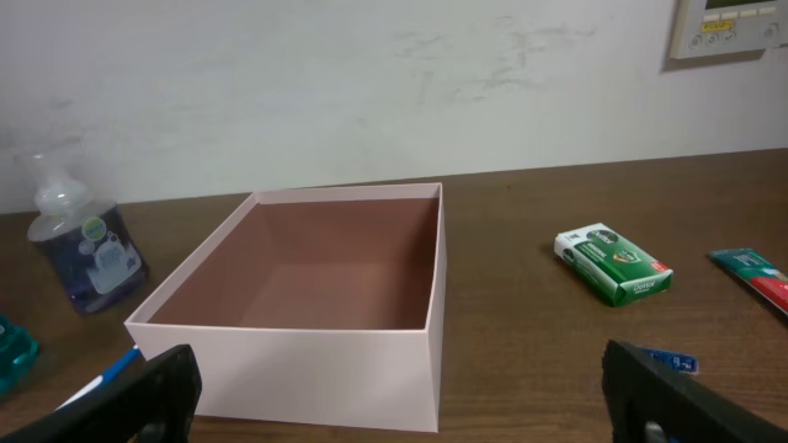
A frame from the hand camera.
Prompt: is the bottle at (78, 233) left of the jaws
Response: yep

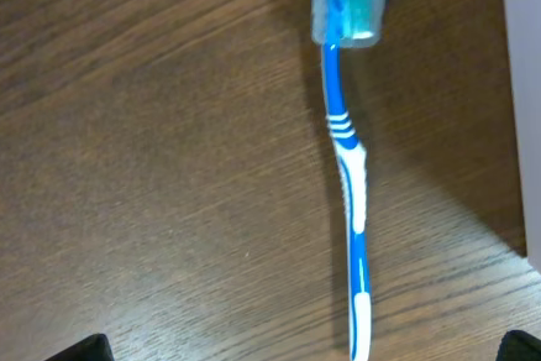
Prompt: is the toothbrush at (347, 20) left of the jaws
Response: nope

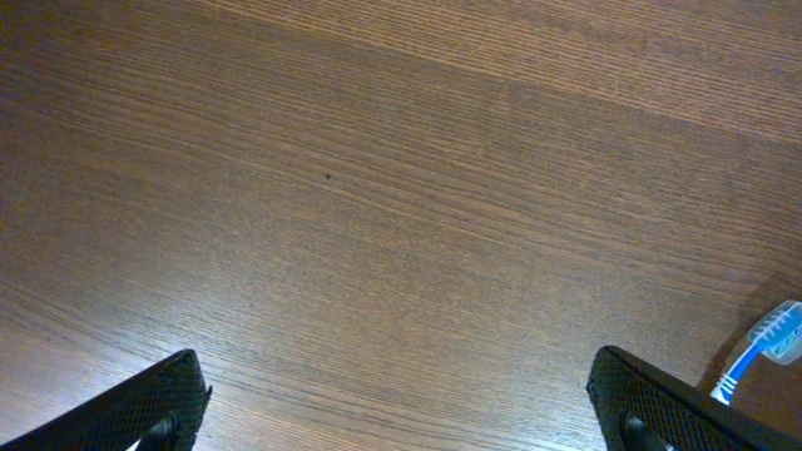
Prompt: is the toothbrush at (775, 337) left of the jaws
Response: nope

